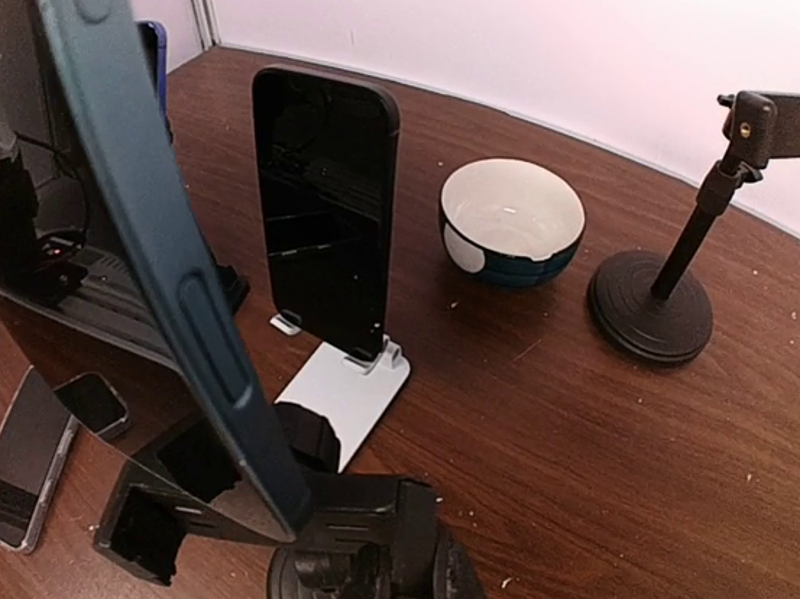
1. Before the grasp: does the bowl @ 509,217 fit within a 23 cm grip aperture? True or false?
true
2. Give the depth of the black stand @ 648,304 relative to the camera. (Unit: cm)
about 35.5 cm
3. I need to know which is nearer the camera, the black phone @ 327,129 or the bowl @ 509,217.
the black phone
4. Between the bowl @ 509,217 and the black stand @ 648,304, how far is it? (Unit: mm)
about 136 mm
